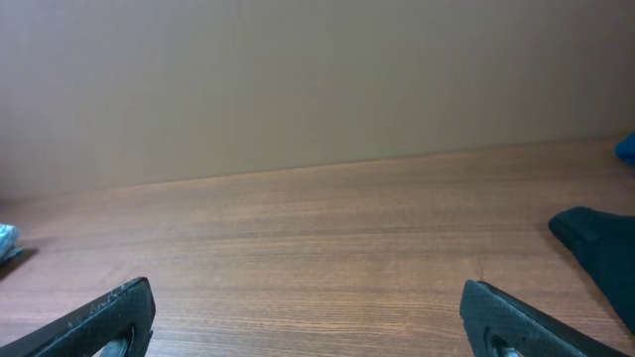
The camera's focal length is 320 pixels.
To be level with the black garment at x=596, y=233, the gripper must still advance 187 mm.
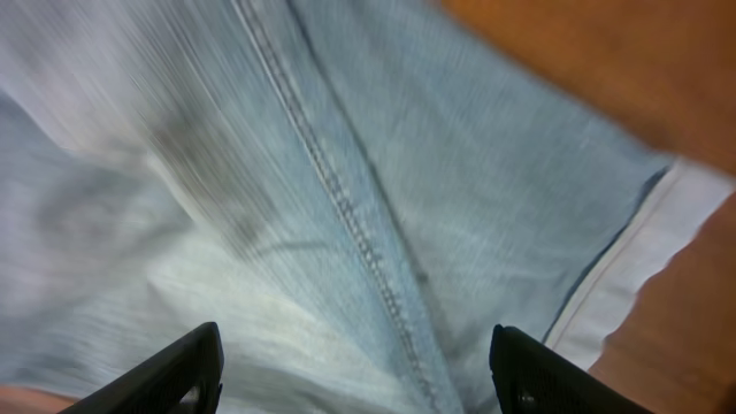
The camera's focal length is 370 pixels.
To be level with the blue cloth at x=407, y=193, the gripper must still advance 111 mm.
